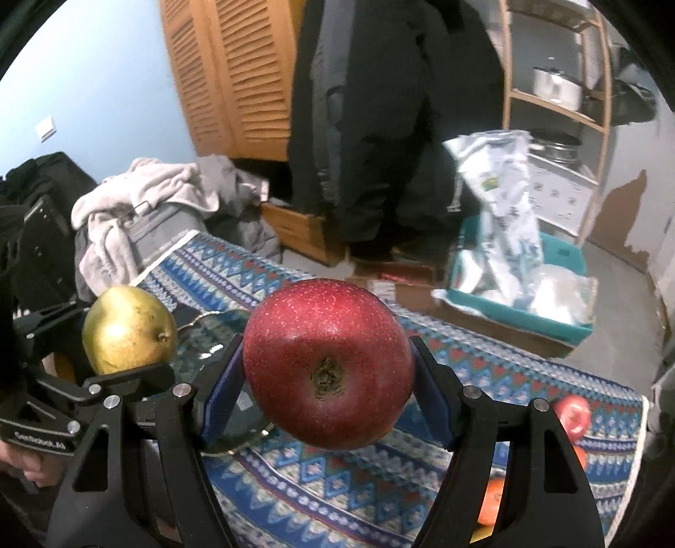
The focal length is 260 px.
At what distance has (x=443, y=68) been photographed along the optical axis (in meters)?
0.355

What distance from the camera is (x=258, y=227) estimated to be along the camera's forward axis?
3.379 ft

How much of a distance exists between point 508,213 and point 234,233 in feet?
2.928

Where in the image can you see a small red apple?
(574, 415)

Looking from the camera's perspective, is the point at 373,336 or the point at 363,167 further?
the point at 363,167

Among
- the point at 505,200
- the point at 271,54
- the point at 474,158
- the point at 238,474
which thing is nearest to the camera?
the point at 238,474

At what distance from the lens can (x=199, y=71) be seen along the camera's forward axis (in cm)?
69.9

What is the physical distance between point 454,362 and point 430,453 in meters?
0.133

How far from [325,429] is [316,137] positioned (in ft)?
1.988

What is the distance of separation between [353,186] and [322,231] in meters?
0.370

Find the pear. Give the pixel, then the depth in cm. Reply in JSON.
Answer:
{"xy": [129, 329], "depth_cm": 11.0}

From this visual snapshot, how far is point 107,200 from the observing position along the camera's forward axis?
530 mm

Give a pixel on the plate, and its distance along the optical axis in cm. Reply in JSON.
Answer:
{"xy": [211, 333], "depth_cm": 44.1}

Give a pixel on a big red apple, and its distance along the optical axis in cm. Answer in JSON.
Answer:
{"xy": [327, 363], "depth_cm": 8.0}

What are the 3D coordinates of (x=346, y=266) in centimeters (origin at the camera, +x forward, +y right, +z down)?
(102.6, 7.9, -2.4)

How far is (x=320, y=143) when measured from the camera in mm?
561

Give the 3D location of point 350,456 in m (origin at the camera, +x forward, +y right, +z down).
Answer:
(0.256, 0.029, 0.221)

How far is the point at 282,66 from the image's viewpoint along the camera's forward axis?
1.772 ft

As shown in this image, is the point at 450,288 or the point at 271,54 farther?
the point at 271,54

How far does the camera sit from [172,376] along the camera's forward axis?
12.1cm

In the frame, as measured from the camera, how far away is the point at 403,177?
1.835 feet
